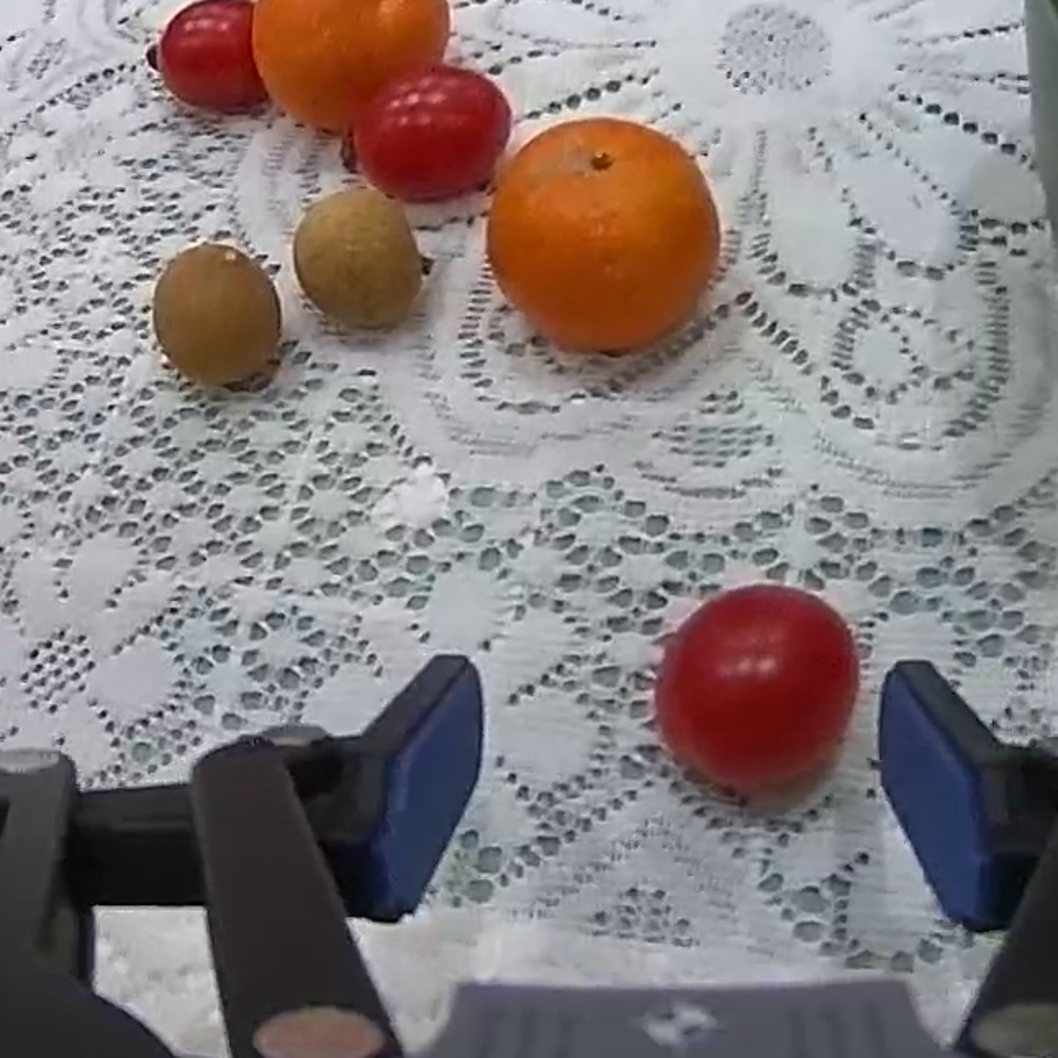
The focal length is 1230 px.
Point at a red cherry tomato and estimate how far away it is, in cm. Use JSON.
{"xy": [760, 670], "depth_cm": 17.7}
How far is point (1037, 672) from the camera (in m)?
0.200
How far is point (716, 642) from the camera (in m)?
0.181
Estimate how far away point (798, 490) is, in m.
0.223
